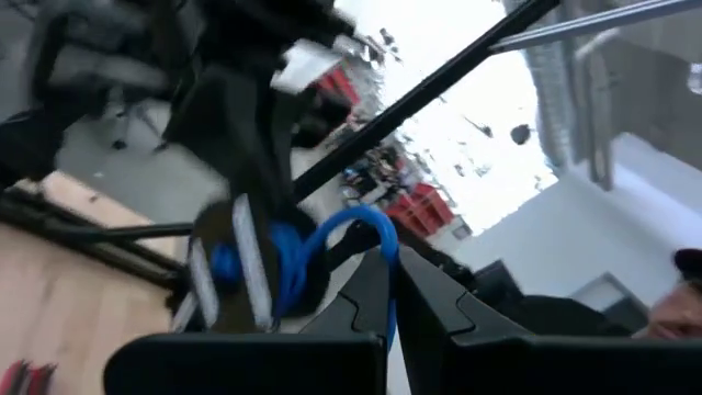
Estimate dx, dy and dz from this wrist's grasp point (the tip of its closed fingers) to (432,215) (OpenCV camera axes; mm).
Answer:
(1191, 210, 5264)

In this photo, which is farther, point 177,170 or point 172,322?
point 177,170

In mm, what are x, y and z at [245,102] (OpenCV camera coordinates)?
(-60, -54, 195)

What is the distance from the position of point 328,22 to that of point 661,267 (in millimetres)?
3678

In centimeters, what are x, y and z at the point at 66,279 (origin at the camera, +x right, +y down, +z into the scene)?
(-47.8, 13.1, 58.5)

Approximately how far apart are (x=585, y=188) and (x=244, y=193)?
12.890ft

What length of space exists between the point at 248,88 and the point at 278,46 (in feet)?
0.147

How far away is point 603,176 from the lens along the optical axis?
3.282m

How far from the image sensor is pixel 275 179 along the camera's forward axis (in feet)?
0.633

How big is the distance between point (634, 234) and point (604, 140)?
0.858 metres

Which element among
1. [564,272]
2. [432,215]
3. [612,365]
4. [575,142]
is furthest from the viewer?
[432,215]

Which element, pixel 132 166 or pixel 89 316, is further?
pixel 132 166

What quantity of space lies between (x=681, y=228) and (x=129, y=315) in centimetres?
381.5

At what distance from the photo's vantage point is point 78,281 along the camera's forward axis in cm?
59.9

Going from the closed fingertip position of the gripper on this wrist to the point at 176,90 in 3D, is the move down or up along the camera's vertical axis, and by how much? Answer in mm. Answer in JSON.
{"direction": "up", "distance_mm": 78}

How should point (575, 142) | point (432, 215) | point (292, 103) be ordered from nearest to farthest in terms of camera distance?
1. point (292, 103)
2. point (575, 142)
3. point (432, 215)

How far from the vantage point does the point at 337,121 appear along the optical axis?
0.276 metres

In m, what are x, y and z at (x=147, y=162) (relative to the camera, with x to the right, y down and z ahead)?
(-1.384, -0.252, 2.374)

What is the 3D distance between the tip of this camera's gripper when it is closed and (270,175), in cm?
10.4

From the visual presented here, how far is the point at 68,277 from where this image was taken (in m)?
0.591

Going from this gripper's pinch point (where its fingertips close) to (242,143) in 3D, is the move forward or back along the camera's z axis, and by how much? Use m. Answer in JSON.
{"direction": "forward", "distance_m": 0.079}

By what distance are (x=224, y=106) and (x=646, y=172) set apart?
4033mm

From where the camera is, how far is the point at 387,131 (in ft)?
2.246

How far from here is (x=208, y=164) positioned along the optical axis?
0.198 meters

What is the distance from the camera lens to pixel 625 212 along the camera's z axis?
10.250 feet

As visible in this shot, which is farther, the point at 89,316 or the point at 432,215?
the point at 432,215

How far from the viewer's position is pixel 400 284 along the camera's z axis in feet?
0.282
